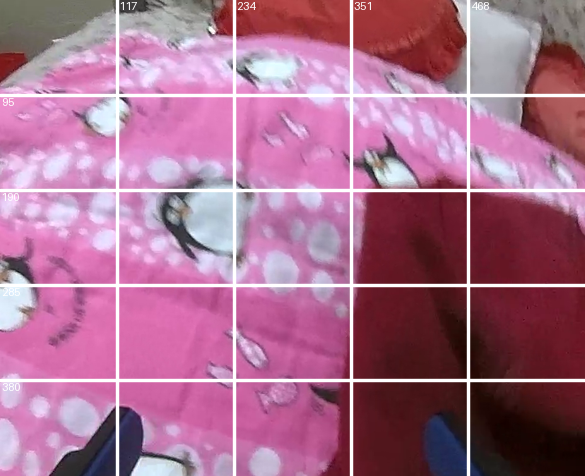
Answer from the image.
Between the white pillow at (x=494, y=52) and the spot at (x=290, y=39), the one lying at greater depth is the white pillow at (x=494, y=52).
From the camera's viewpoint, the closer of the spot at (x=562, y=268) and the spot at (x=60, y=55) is the spot at (x=562, y=268).
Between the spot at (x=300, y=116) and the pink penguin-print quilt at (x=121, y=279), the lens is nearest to the pink penguin-print quilt at (x=121, y=279).
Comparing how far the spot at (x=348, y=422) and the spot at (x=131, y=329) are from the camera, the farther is the spot at (x=131, y=329).
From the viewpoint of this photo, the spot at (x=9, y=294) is 153 mm away.
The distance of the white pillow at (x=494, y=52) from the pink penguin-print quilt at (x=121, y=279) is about 725 mm.
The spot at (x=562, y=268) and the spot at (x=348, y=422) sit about 164 mm from each other.
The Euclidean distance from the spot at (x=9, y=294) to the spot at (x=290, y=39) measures 304 mm.
